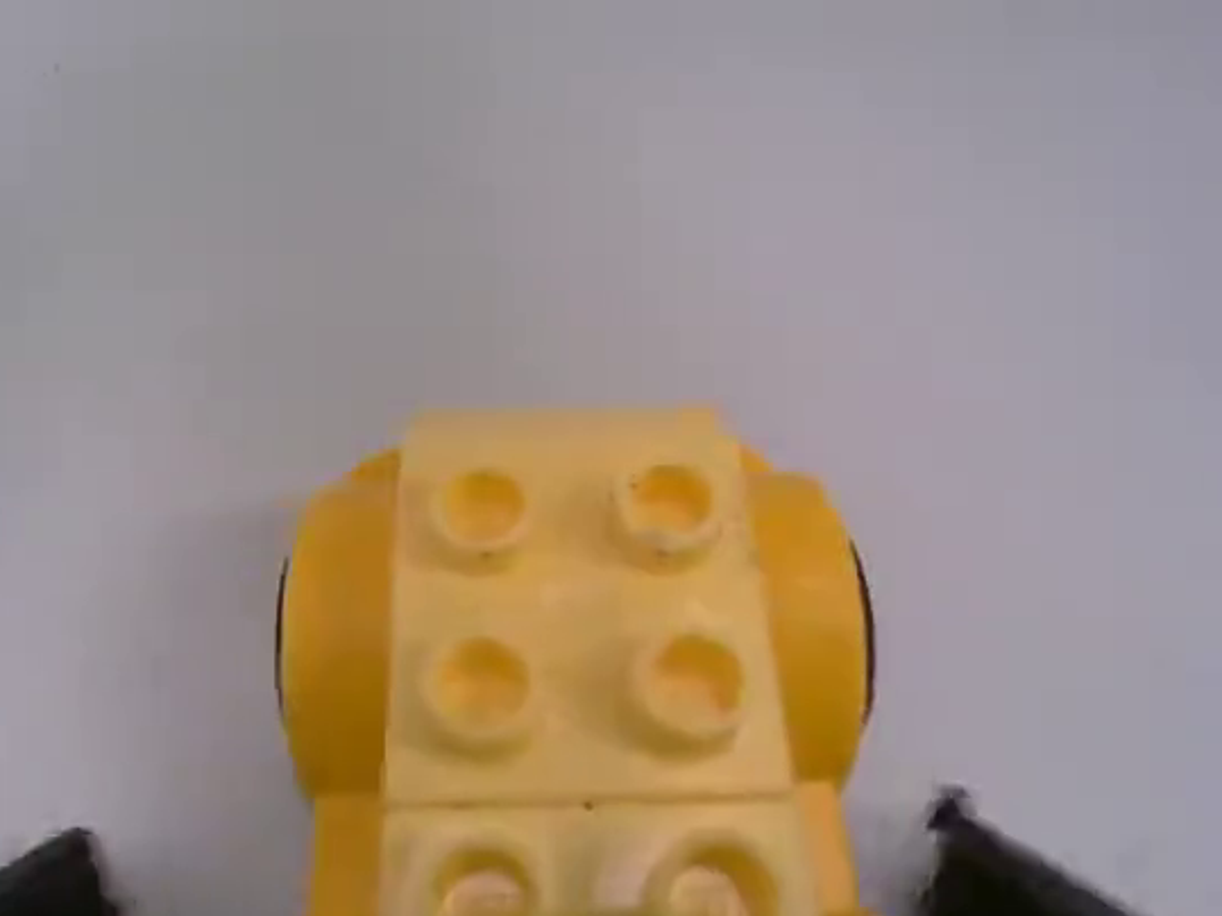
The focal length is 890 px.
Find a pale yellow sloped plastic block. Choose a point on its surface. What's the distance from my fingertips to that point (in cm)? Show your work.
Where the fingertips would meet: at (520, 874), depth: about 9.5 cm
Pale yellow sloped plastic block: at (583, 658), depth: about 7.1 cm
Ahead = object depth - fingertip depth = 7.1 - 9.5 = -2.4 cm
Right of the fingertips: about 0.5 cm
Down from the fingertips: about -2.6 cm
Distance = sqrt(ahead^2 + right^2 + down^2) = sqrt((-2.4)^2 + 0.5^2 + (-2.6)^2) = 3.6 cm
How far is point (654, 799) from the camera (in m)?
0.065
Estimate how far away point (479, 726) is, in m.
0.067
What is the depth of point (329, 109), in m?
0.174
